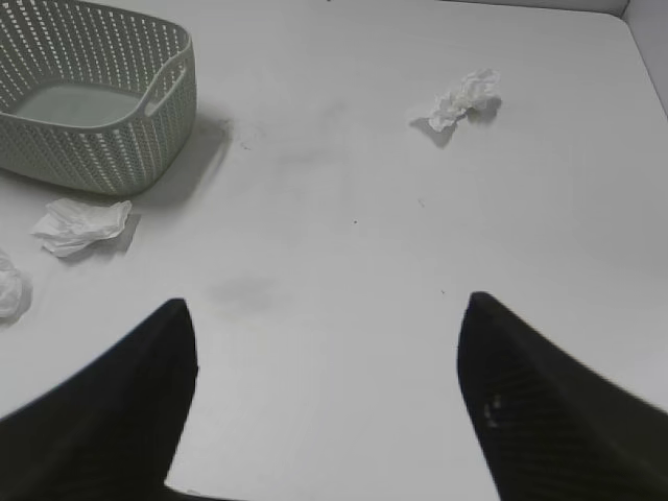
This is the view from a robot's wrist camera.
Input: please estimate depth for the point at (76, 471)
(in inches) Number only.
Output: 2.5
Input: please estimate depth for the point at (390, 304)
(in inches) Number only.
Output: 14.8
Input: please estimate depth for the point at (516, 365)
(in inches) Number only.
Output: 3.7
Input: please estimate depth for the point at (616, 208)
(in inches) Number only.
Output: 16.4
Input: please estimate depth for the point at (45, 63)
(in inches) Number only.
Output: 20.4
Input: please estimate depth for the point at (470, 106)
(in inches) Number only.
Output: 19.2
